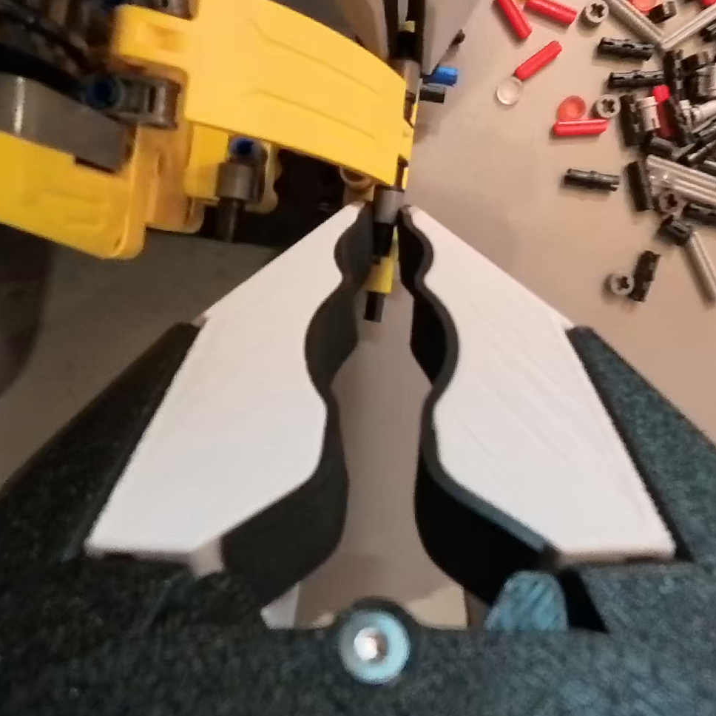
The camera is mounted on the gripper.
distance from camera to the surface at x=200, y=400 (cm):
8.5
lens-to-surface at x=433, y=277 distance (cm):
10.6
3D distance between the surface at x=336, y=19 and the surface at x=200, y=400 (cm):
14.3
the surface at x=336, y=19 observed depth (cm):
17.3
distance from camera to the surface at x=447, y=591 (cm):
20.0
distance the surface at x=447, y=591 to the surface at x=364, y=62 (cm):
16.0
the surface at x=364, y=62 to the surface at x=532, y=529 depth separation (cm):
4.4
